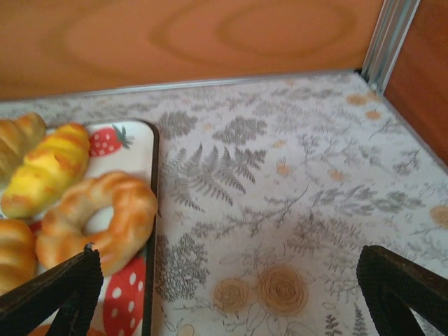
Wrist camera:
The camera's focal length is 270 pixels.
Which side of the yellow croissant do I put my fingers on to slide it closer to the gripper, right or left, in the camera view?
=> left
Which side of the yellow croissant do I put my fingers on to slide it farther from the gripper, left or right, in the camera view?
=> right
To drop the doughnut out of the shot soonest, which way should the camera pan, right or left?
=> right
